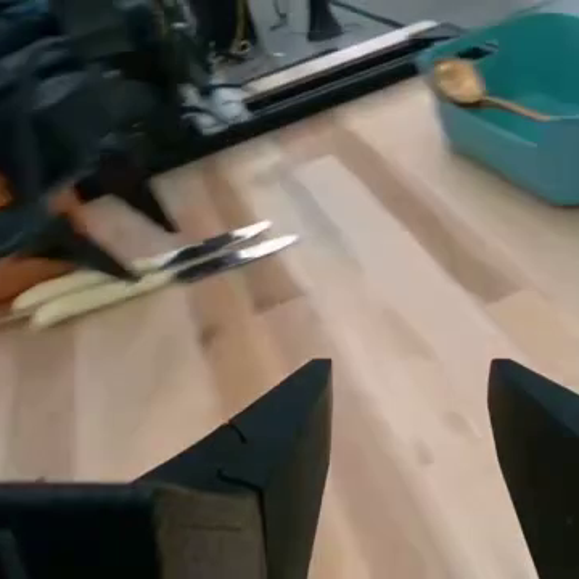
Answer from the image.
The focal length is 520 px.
Question: How far away from the fingertips is the handle near 108,295?
[a] 0.667 m
[b] 0.377 m
Answer: b

Question: What's the forward offset of the spoon near 459,82 from the fingertips along the tool axis?
[a] 0.560 m
[b] 0.396 m
[c] 0.792 m
[d] 1.120 m
Answer: b

Question: how far left-right is the spoon near 459,82 relative to the hand
[a] right: 0.070 m
[b] left: 0.070 m
Answer: a

